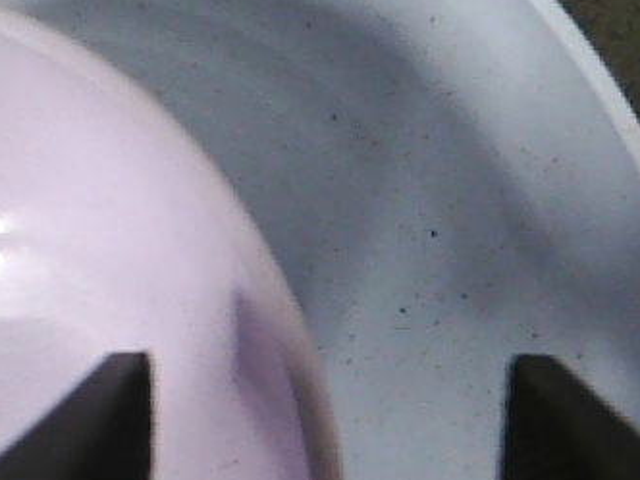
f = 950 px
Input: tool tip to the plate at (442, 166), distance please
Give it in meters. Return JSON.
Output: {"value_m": 0.045}
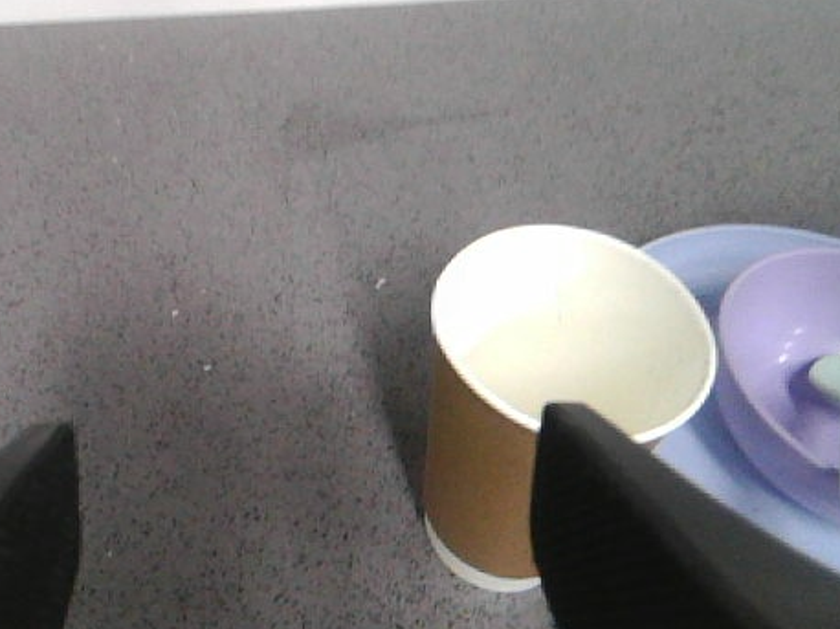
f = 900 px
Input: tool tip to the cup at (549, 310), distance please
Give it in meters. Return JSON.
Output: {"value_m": 0.236}
